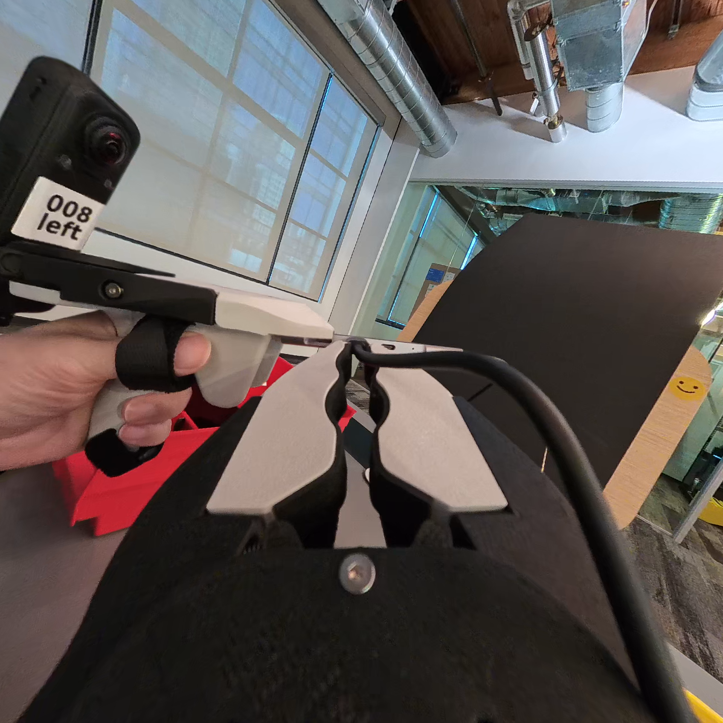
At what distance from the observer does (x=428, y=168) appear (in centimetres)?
324.9

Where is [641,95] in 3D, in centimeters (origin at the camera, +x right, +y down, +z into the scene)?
(199.0, -188.8, 215.6)

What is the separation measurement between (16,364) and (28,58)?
2.90 m

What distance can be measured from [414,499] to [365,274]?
142.90 inches

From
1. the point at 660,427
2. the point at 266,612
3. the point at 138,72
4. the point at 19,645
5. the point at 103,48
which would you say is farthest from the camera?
the point at 138,72

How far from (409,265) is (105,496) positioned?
15.640ft

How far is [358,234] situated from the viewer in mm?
3654

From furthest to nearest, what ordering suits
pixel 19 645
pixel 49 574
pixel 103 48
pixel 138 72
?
1. pixel 138 72
2. pixel 103 48
3. pixel 49 574
4. pixel 19 645

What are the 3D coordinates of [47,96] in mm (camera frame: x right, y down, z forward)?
(-134, -113, 129)

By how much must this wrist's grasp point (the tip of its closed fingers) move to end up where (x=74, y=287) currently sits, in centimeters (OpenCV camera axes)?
(-11.2, -2.3, -2.6)

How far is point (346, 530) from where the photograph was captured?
35.7 cm

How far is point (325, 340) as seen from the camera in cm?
16.3

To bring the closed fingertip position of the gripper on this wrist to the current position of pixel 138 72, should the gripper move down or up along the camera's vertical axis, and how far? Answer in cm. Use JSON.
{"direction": "up", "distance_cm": 190.4}

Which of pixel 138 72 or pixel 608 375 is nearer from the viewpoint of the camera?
pixel 608 375

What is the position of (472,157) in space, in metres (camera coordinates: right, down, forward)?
(1.078, -1.979, 2.939)

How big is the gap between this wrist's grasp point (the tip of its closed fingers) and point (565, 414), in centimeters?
30.9

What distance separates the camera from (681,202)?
2.74 meters

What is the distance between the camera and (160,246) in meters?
2.44

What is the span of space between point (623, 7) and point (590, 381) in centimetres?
235.3

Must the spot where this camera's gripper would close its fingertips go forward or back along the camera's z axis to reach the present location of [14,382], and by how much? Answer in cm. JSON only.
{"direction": "back", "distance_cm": 2.3}

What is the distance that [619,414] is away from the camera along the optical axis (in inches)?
12.54

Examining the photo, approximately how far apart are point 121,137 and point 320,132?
352.2 cm

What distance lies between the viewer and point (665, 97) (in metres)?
2.07

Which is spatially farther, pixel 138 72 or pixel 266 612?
pixel 138 72

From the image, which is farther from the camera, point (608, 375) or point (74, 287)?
point (608, 375)

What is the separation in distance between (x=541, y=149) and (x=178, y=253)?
3167 millimetres

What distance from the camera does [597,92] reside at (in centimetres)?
202.3
